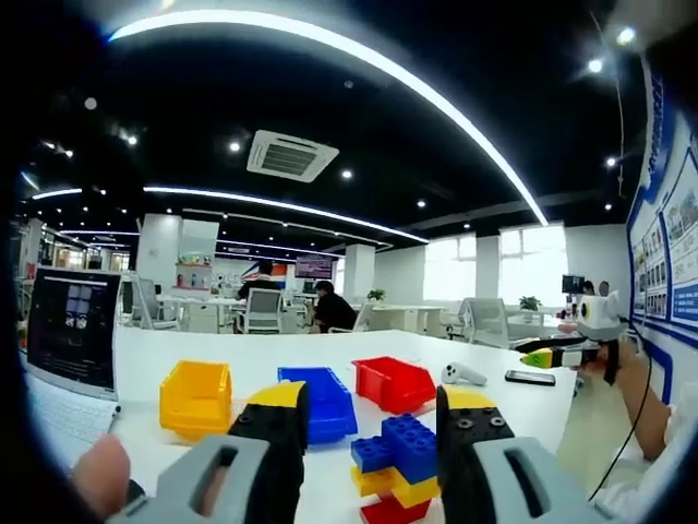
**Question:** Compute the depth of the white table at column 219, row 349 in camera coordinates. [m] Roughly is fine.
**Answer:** 0.7 m

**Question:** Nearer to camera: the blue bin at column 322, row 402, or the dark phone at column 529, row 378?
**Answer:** the blue bin

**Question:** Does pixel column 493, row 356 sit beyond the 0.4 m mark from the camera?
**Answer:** yes

